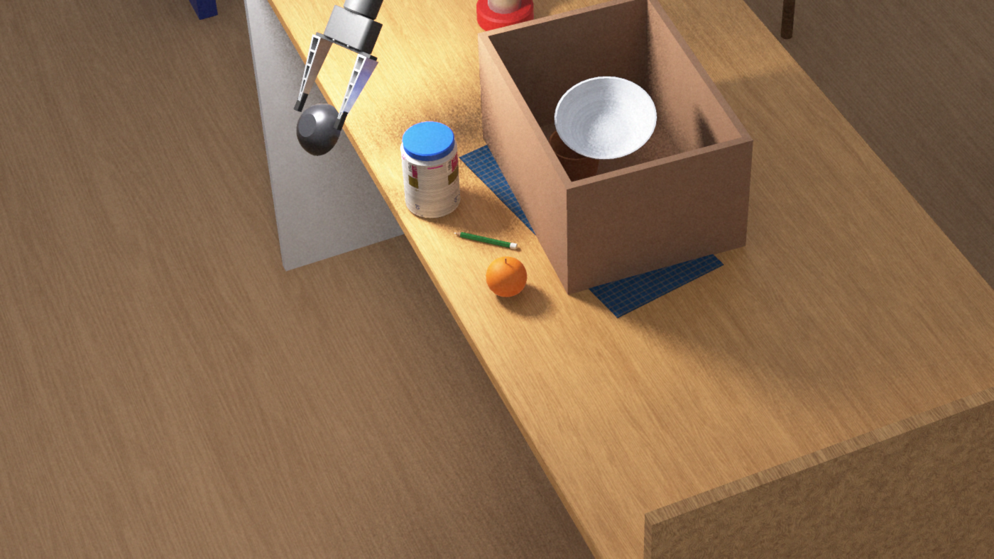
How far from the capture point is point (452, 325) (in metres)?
4.34

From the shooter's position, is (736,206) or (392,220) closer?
(736,206)

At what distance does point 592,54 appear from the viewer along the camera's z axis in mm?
3438

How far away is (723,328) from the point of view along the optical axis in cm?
316.4

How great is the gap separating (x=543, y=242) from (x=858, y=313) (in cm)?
50.1

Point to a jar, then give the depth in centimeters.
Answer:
(430,169), 327.8 centimeters

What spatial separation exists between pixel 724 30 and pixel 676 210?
613 millimetres

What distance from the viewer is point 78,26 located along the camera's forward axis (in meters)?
5.11

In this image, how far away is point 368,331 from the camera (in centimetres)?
433.4

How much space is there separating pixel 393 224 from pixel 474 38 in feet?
2.94

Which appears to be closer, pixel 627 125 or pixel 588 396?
pixel 588 396

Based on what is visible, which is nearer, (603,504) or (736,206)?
(603,504)

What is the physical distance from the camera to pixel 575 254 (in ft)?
10.40

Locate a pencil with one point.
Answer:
[487, 240]

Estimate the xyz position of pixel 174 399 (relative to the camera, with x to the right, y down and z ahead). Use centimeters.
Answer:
(-65.2, 24.2, 421.7)

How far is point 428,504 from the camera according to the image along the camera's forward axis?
4.00m

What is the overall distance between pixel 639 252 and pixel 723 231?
141 mm

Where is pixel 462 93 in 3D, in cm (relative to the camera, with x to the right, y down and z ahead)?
(-5.9, -31.8, 357.9)

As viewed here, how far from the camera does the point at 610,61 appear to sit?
11.358ft
